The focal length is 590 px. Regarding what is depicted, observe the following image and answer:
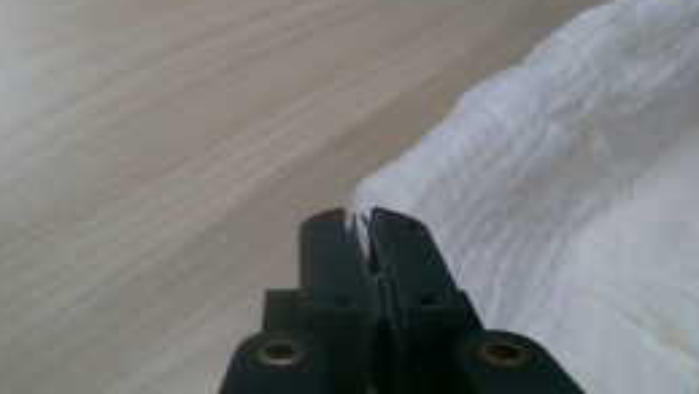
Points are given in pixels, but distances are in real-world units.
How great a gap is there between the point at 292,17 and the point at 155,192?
0.134 meters

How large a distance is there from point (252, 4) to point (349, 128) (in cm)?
9.3

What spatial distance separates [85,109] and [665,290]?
231 millimetres

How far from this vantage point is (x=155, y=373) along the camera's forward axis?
0.518ft

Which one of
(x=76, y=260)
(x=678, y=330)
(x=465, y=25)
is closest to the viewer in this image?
(x=76, y=260)

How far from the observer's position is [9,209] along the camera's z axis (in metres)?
0.178

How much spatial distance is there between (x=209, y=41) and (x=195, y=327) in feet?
0.471

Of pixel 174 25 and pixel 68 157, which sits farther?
pixel 174 25

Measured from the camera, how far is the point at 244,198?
0.684 feet

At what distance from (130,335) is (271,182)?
78 mm

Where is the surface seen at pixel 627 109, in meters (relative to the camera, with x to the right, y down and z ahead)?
(0.098, -0.031, 0.218)

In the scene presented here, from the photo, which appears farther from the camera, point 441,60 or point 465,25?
point 465,25

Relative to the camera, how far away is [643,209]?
0.256 metres

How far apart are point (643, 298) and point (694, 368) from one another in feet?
0.094

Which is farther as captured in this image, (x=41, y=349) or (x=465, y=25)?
(x=465, y=25)

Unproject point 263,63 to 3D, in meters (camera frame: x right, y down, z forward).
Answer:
(-0.039, -0.060, 0.263)

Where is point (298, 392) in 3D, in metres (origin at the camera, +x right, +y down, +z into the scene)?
(-0.006, 0.022, 0.064)

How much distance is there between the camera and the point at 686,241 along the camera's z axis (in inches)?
9.92

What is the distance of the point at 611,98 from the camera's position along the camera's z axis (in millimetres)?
209

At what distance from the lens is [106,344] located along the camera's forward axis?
0.523ft

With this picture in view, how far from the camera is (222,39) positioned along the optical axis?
26.7 cm

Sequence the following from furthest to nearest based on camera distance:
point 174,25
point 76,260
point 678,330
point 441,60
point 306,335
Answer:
point 441,60
point 174,25
point 678,330
point 76,260
point 306,335

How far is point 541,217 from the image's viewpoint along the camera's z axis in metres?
0.205
